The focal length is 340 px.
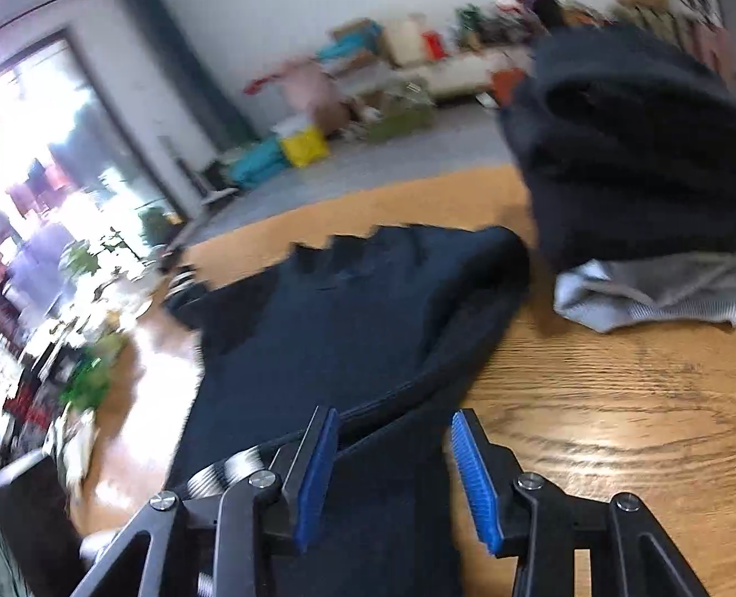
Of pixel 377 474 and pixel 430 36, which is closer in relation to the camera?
pixel 377 474

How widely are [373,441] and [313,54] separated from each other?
2851 mm

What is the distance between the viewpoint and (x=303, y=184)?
2.077 metres

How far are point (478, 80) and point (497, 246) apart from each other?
213.3cm

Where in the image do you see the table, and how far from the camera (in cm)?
(637, 426), 16.4 cm

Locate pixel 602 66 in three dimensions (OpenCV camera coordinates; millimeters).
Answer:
(134, -142, 130)

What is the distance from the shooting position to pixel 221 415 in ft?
1.086

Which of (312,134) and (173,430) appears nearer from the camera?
(173,430)

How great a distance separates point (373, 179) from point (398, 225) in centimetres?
131.2

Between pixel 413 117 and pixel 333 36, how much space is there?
3.211ft

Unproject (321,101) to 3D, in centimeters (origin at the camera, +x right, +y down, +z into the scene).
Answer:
(-37.6, -152.2, 230.1)

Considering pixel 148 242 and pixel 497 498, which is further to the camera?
pixel 148 242

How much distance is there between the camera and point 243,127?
2.824 meters

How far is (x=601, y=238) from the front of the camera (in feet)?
0.622

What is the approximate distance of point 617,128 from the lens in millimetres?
152

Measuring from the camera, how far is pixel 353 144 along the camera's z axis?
88.43 inches

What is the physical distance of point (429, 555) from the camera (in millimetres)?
169

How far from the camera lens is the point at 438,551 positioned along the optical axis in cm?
16.8
